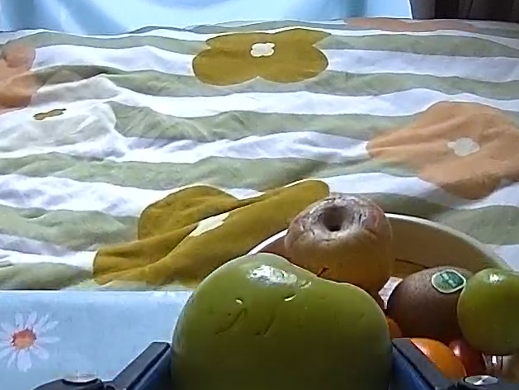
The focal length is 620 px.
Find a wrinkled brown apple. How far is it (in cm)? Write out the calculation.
Location: (339, 236)
Opposite edges: (290, 221), (391, 252)
Apparent size = √((391 − 290)² + (252 − 221)²) = 106 px
Actual size ≈ 6.7 cm
Distance from the camera = focal length × actual size / apparent size = 620 × 6.7 / 106 = 39.2 cm
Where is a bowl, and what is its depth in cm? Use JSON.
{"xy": [422, 244], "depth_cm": 42.9}
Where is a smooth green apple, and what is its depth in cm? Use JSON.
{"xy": [280, 356], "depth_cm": 12.2}
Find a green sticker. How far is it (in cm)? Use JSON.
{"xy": [449, 282], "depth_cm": 36.8}
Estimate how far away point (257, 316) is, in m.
0.125
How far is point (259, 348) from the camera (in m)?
0.122
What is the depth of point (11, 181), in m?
0.900
